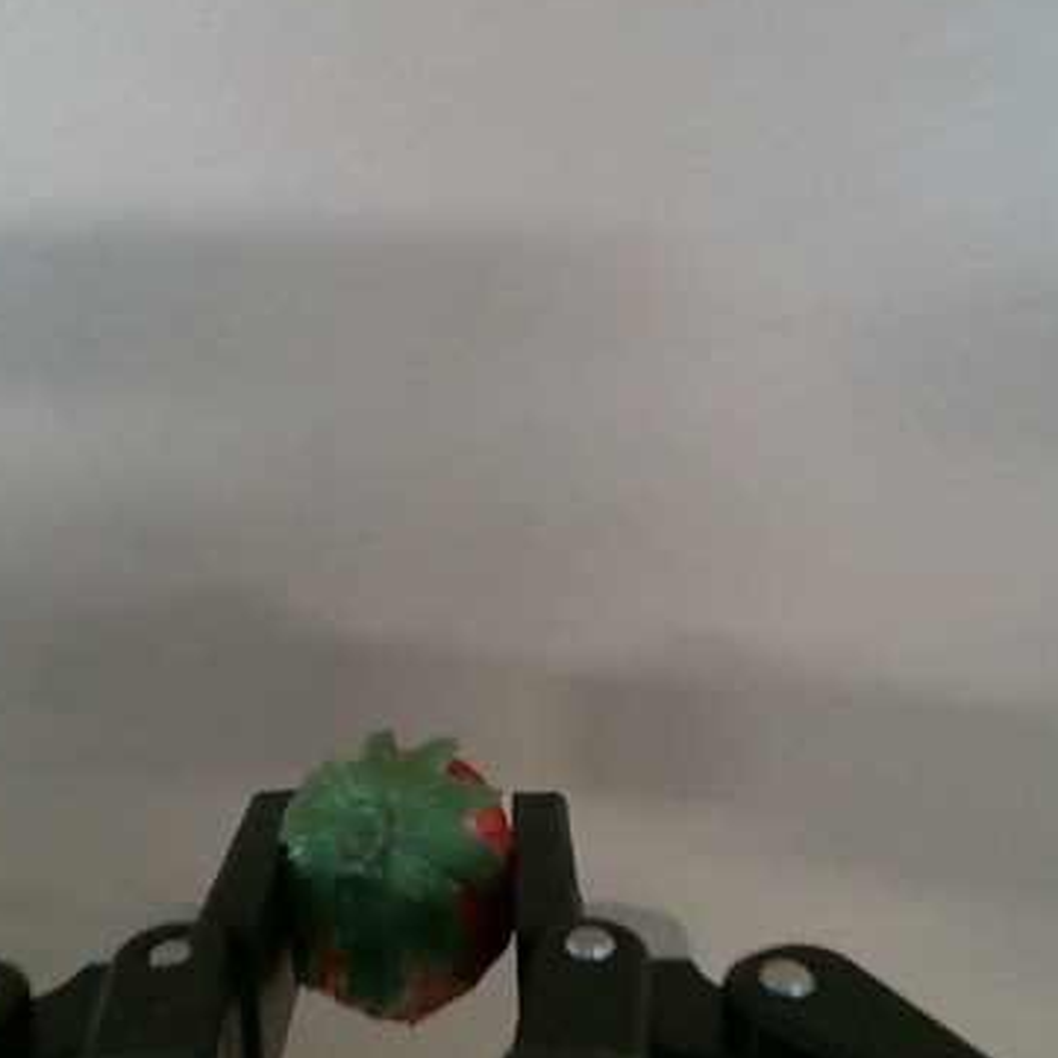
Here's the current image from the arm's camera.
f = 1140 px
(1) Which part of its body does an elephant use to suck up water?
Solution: An elephant uses its trunk to suck up water.
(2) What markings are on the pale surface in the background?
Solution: Soft, blurry grey shadows
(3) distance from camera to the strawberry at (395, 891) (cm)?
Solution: 13.4
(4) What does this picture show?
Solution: A black gripper holds a red strawberry with green leaves between its two fingers, in front of a plain pale surface with soft shadows.
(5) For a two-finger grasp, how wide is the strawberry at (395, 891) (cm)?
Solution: 2.8
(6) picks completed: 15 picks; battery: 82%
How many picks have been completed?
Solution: 15 picks
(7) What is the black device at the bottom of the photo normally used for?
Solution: It is used to grip and pick up objects.
